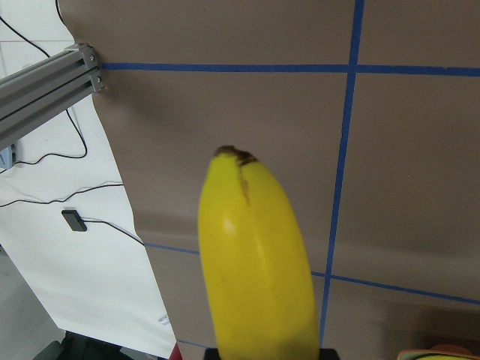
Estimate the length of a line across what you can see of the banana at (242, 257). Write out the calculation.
Real size ≈ 4.4 cm
Edge pixels: (201, 264), (303, 247)
Size in the image = √((303 − 201)² + (264 − 247)²) = 103 px
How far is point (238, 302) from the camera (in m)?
0.135
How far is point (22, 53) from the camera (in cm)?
68.9
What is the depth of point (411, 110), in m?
0.438
